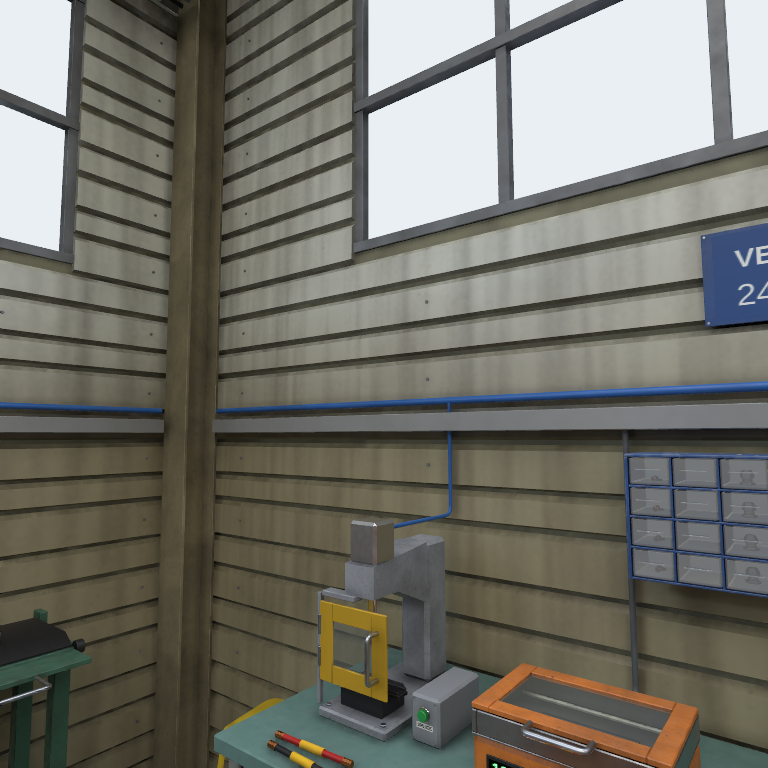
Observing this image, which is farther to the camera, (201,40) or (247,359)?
(201,40)

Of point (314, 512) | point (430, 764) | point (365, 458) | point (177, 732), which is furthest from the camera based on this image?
point (177, 732)

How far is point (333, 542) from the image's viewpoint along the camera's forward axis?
2.174m

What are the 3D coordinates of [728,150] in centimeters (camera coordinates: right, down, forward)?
(88.6, -60.0, 145.8)

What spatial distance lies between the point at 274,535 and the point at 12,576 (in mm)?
966

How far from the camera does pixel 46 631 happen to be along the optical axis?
6.182 ft

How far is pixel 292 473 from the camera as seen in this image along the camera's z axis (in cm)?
233.6

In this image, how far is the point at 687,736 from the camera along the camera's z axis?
1057 millimetres

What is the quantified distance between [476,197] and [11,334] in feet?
5.972

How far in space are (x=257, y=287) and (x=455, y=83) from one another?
118.7 centimetres

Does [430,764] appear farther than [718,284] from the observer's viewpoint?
No

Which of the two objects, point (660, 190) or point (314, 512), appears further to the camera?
point (314, 512)

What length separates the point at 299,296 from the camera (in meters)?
2.386

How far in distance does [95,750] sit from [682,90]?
3.149 m

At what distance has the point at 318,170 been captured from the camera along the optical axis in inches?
94.37

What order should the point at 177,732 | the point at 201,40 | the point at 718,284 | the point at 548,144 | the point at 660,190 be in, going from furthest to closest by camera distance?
the point at 201,40 > the point at 177,732 > the point at 548,144 > the point at 660,190 > the point at 718,284

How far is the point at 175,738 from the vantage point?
2.414m

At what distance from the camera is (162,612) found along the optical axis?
253.7cm

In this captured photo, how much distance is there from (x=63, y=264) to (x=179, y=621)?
1.588 metres

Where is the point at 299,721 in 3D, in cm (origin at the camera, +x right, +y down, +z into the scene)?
(-21.5, 86.1, 144.6)

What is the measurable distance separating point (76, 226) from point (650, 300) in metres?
2.217

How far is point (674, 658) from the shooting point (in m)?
1.443

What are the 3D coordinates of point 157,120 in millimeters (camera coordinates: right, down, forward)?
(-1078, -1255, 2701)
